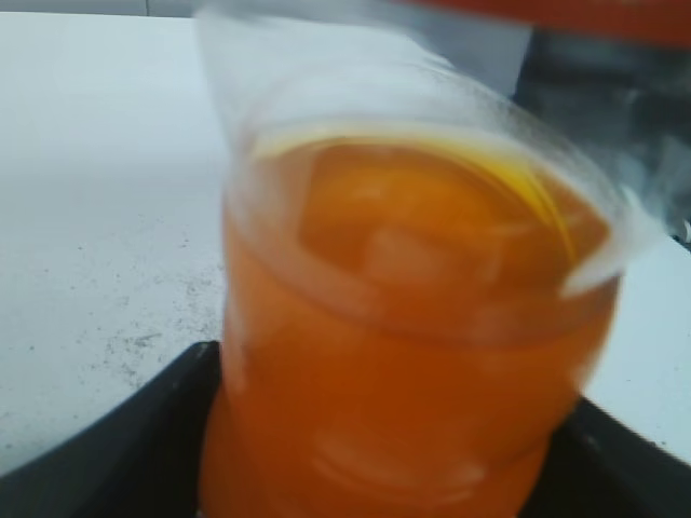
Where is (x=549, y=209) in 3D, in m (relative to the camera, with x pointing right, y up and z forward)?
(0.100, 0.015, 0.261)

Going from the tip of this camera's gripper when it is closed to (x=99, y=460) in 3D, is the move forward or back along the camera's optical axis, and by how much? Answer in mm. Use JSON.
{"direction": "back", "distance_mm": 47}

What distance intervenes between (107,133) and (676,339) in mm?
269

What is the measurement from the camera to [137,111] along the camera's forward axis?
0.300 meters

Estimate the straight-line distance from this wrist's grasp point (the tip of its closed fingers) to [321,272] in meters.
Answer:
0.078

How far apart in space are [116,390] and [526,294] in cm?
14.7

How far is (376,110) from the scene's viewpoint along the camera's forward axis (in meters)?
0.319

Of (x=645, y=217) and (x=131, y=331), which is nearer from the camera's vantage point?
(x=131, y=331)

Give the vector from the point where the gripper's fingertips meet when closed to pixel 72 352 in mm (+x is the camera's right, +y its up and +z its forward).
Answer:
(-82, -1, 36)

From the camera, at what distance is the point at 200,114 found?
12.09 inches

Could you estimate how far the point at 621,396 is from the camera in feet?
0.537

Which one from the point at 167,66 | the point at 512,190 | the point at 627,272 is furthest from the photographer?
the point at 167,66

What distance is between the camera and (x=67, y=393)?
145 mm

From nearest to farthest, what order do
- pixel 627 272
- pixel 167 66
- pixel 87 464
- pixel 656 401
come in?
pixel 87 464 < pixel 656 401 < pixel 627 272 < pixel 167 66

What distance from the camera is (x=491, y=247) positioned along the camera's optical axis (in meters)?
0.226

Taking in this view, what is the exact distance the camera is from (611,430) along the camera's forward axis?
0.083 meters

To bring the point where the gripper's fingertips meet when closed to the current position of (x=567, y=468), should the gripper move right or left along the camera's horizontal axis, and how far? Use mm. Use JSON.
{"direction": "right", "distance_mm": 32}

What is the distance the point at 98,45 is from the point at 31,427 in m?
0.329

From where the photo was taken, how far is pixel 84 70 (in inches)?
13.51

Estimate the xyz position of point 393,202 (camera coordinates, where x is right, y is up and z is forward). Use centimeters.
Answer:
(2.2, 1.8, 23.9)

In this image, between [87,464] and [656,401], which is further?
[656,401]

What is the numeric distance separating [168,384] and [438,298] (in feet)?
0.393

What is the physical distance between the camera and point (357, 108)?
1.037 ft

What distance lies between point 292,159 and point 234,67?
13.5 centimetres

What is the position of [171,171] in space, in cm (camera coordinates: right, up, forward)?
(-8.2, 3.3, 25.1)

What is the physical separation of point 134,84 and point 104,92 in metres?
0.021

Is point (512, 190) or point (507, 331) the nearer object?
point (507, 331)
